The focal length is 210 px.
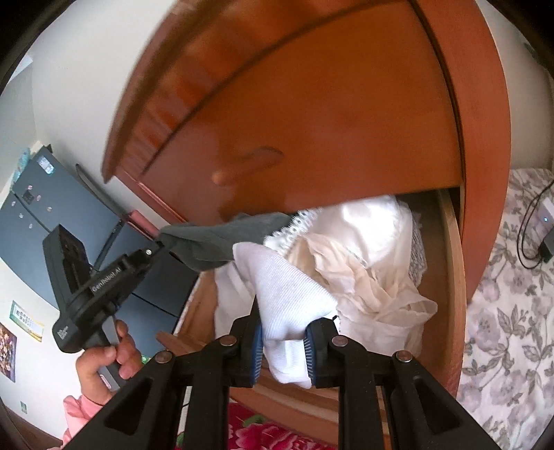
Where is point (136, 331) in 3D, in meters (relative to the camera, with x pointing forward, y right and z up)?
(1.149, -1.015, -0.631)

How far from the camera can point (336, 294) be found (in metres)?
0.196

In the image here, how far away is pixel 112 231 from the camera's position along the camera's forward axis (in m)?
1.117

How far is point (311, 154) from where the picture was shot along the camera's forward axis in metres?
0.155

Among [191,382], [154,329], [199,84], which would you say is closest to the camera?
[191,382]

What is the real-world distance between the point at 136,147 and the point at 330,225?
24.6 centimetres

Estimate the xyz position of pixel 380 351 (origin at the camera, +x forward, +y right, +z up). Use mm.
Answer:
(162, 92, -101)

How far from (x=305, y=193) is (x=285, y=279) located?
0.112 metres

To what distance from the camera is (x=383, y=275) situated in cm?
19.4

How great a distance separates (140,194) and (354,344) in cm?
35.9

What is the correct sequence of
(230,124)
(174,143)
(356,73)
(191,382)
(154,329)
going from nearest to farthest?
(191,382), (356,73), (230,124), (174,143), (154,329)

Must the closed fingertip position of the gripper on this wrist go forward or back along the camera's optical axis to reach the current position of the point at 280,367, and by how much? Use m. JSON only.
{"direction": "back", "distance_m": 0.030}

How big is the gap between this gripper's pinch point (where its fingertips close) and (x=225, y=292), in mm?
192

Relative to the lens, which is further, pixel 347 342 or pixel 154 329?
pixel 154 329

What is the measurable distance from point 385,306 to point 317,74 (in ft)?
0.633

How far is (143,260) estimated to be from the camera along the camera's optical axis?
0.177 meters

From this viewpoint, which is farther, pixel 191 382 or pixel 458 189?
pixel 458 189

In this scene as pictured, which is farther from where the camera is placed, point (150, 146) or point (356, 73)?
point (150, 146)

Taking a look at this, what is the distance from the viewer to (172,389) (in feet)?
0.172

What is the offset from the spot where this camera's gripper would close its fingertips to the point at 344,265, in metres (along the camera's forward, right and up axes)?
(0.072, 0.062, 0.013)

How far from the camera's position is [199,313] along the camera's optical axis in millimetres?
310

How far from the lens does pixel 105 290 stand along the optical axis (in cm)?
13.9

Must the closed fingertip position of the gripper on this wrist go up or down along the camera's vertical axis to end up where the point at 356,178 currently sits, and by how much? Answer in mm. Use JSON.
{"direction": "up", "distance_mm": 88}

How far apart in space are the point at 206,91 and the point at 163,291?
5.187 ft

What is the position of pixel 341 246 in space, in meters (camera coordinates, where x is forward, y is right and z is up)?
(0.203, 0.060, -0.005)

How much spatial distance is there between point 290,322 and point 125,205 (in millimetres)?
1631

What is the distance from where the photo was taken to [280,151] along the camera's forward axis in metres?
0.162
